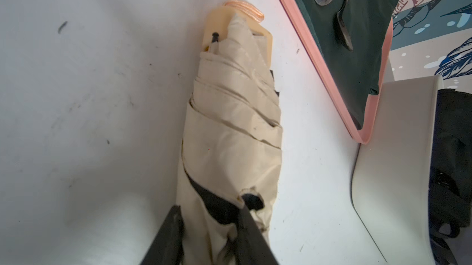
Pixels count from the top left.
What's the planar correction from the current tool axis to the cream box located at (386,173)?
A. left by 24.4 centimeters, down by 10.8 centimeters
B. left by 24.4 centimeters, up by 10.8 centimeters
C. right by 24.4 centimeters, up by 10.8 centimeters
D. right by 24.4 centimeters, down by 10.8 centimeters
D.
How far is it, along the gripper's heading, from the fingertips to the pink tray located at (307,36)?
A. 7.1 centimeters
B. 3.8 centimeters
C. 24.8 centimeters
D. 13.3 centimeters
D.
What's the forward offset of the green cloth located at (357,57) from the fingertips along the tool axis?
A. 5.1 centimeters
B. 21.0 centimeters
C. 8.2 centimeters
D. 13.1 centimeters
B.
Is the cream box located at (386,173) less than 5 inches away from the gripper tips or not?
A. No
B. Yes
A.
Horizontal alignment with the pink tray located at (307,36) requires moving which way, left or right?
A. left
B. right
B.
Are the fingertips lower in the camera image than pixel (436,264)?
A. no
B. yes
A.
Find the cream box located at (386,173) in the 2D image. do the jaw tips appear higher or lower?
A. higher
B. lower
B.
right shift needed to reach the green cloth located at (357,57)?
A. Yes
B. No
A.
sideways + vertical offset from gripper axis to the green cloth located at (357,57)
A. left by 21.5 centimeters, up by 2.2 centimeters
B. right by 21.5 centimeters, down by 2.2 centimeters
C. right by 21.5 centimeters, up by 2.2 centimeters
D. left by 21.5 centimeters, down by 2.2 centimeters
C.
